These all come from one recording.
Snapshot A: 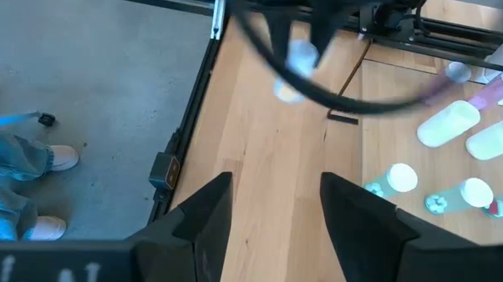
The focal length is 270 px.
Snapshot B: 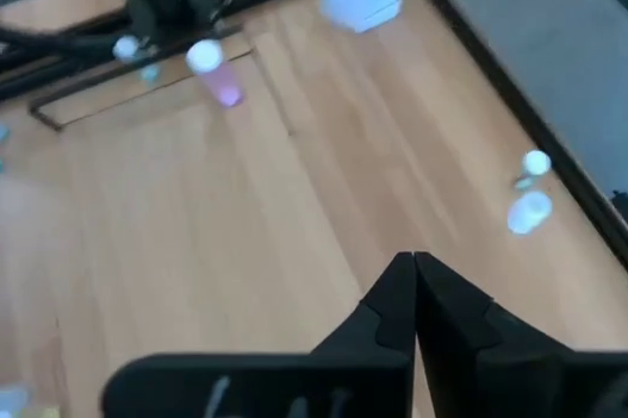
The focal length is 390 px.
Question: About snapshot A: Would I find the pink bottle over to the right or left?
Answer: right

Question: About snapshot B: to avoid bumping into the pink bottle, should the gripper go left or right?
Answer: right

